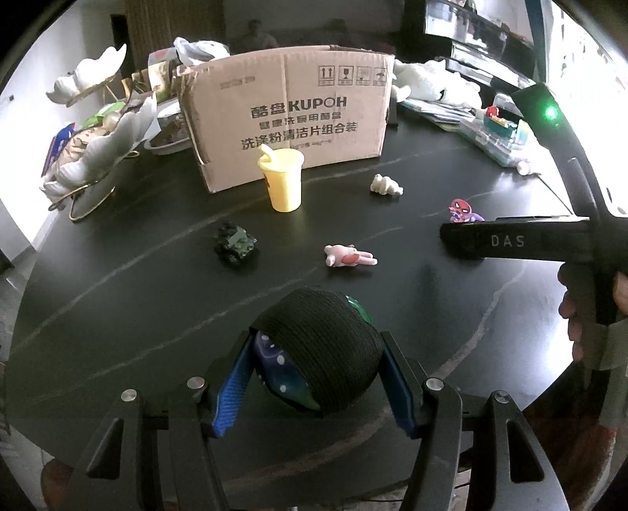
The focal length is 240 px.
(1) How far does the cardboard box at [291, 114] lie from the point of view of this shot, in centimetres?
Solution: 21.4 centimetres
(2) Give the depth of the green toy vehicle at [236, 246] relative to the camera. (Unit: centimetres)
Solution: 18.9 centimetres
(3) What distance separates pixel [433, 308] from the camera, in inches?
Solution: 6.9 inches
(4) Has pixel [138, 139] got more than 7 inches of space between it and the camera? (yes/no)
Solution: yes
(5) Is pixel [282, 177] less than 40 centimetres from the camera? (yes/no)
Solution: yes
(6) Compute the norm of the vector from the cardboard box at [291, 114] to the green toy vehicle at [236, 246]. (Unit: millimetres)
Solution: 151 millimetres
